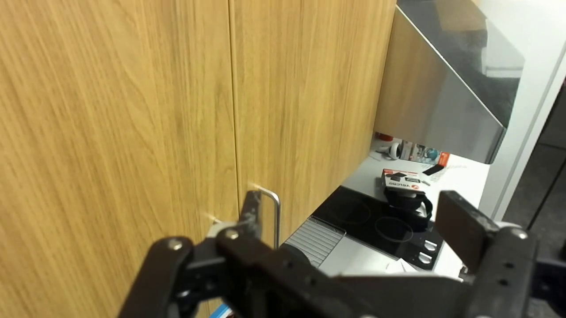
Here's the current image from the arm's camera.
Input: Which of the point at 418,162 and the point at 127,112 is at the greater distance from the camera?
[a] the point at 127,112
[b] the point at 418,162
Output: b
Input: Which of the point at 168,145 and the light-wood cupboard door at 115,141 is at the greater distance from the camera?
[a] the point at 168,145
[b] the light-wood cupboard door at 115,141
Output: a
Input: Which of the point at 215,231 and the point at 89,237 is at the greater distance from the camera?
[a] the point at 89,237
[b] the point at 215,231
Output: b
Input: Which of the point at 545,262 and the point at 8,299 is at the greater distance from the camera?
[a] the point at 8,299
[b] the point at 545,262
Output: a
